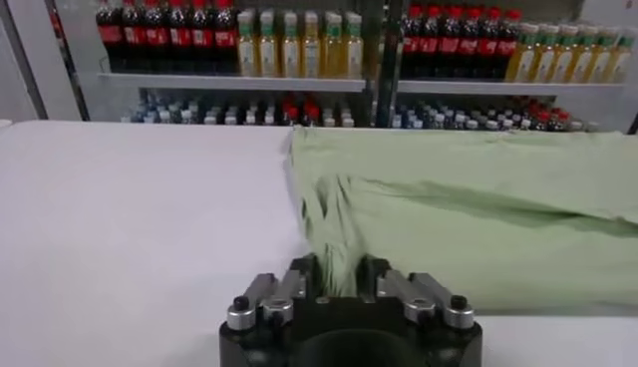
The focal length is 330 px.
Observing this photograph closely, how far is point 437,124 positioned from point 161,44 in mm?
998

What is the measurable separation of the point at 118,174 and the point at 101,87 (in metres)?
0.96

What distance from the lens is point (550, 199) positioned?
0.36m

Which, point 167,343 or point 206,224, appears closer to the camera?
point 167,343

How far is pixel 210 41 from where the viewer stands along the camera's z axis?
1.06 m

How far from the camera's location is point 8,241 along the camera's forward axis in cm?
26.3

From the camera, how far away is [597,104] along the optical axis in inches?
52.82

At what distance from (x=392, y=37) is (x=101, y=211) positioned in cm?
95.1

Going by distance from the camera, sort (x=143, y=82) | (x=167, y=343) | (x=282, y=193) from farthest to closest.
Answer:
(x=143, y=82)
(x=282, y=193)
(x=167, y=343)

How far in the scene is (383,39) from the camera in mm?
1003

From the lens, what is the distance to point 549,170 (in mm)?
416

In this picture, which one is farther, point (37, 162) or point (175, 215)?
point (37, 162)

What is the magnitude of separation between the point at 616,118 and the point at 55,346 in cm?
176.8

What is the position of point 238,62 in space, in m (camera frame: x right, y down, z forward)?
(-0.280, -0.419, 1.113)

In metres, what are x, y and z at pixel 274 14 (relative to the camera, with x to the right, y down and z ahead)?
(-0.156, -0.577, 1.100)

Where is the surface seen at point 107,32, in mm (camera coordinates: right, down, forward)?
(-678, -484, 1027)

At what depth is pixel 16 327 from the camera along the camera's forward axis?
203 mm

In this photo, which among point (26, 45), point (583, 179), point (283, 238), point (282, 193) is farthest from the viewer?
point (26, 45)

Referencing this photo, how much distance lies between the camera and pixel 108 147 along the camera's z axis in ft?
1.32

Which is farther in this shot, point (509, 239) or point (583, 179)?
point (583, 179)

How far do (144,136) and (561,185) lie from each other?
0.53 m

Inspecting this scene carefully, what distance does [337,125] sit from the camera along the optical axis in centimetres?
125.2

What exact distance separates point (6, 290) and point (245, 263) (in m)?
0.16
